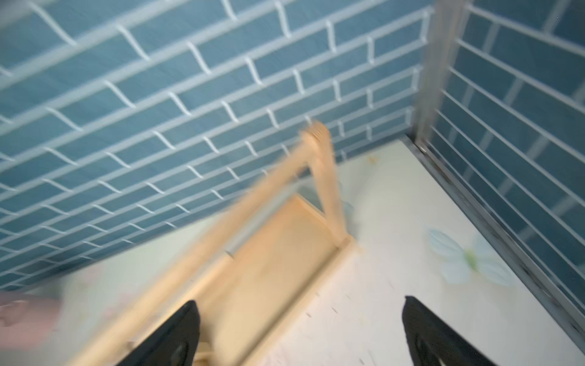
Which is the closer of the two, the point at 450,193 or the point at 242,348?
the point at 242,348

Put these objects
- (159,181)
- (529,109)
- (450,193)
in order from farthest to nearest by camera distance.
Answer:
(159,181), (450,193), (529,109)

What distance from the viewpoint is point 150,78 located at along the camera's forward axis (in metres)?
0.29

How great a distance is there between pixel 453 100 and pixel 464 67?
5.4 centimetres

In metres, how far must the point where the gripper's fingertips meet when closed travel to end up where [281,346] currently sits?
0.29

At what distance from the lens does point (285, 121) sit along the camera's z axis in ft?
1.29

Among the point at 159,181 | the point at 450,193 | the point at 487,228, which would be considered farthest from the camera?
the point at 159,181

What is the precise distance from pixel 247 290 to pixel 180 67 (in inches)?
14.09

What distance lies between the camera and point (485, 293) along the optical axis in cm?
30.0

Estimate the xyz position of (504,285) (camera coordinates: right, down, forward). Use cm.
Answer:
(30.6, 13.0, 29.9)

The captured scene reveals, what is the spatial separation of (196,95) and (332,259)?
34.5 cm

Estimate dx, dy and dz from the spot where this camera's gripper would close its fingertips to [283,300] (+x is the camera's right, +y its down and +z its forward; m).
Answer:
(-0.021, 0.129, 0.264)

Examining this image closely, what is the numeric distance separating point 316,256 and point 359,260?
0.254 ft

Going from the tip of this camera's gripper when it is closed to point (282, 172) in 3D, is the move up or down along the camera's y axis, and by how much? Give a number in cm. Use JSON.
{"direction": "up", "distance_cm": 6.4}

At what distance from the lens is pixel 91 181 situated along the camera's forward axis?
0.39 m

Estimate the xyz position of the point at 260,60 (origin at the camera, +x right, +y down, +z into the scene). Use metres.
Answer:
(-0.053, -0.180, 0.308)

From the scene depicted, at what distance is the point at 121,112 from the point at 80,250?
431 mm

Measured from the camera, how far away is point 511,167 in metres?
0.33

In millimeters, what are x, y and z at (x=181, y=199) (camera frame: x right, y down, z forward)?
(-265, 20, 478)

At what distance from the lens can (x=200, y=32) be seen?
0.887 feet

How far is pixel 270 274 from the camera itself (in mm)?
388

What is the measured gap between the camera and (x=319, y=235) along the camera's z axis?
15.99 inches

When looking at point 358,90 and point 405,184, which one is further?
point 405,184

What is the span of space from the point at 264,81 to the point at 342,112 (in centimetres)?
16.5

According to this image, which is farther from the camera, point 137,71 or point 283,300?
point 283,300

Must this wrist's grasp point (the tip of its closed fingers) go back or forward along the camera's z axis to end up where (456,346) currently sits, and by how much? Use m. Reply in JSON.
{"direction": "back", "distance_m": 0.030}

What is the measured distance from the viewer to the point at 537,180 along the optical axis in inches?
11.63
